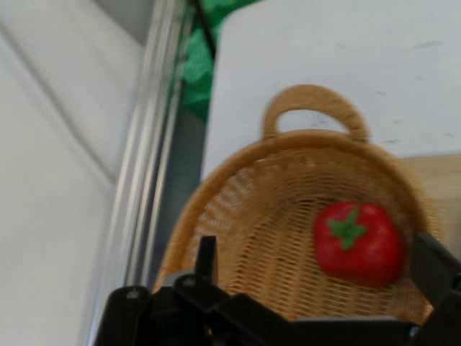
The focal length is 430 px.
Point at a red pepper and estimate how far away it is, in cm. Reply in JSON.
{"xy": [358, 241], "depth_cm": 37.4}
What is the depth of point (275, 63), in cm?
62.9
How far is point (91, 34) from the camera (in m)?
0.76
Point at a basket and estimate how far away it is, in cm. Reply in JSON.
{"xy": [238, 224], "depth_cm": 50.5}
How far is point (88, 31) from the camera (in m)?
0.75
